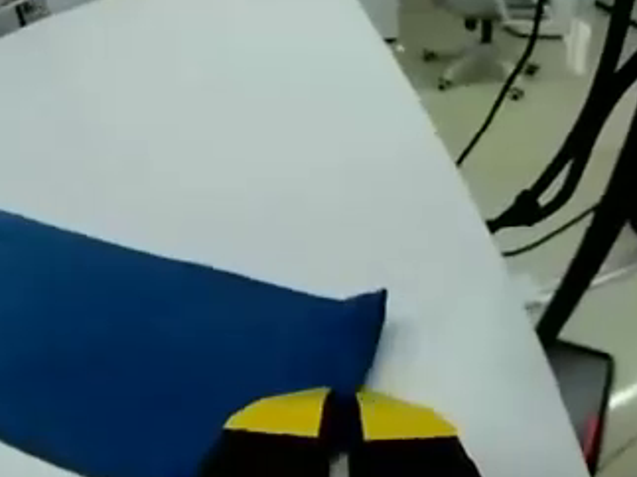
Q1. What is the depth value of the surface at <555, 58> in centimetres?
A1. 187.9 centimetres

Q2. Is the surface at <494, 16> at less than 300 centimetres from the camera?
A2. Yes

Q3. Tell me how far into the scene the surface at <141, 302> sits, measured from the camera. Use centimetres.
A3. 14.7 centimetres

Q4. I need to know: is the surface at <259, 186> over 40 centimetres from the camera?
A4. No

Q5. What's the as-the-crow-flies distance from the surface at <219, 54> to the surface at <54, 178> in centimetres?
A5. 18.6 centimetres

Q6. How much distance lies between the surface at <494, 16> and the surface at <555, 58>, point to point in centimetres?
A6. 75.7 centimetres

